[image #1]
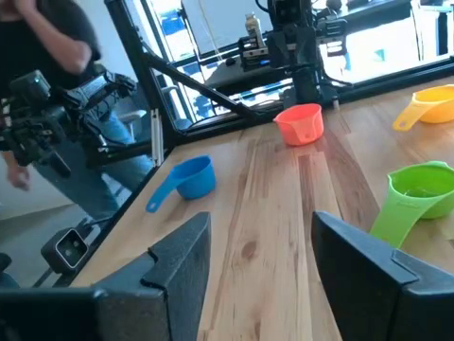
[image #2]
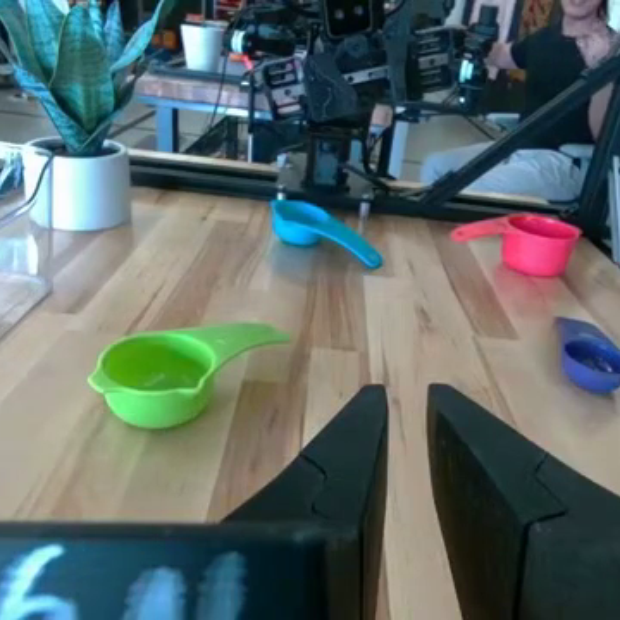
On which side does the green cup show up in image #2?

left

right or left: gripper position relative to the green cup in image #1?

left

